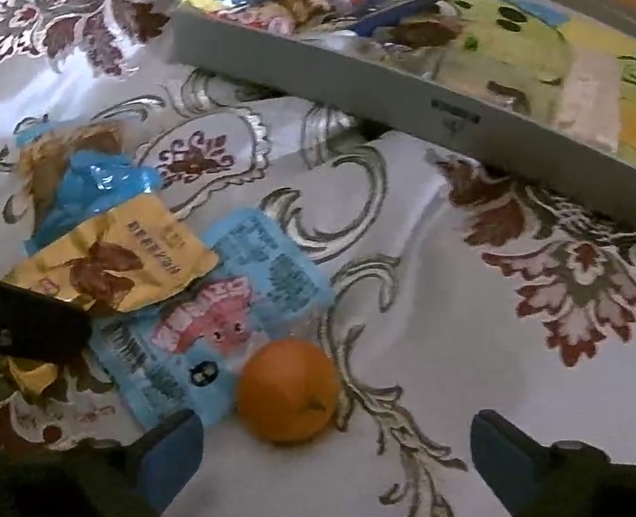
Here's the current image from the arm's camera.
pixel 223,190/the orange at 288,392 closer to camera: The orange at 288,392.
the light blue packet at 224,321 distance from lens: 196 mm.
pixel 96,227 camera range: 218 mm.
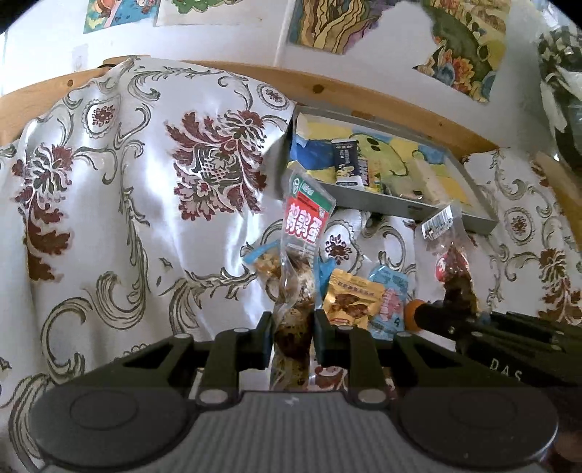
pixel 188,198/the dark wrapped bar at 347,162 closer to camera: Pixel 188,198.
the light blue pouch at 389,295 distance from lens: 287 mm.
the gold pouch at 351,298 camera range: 278 mm.
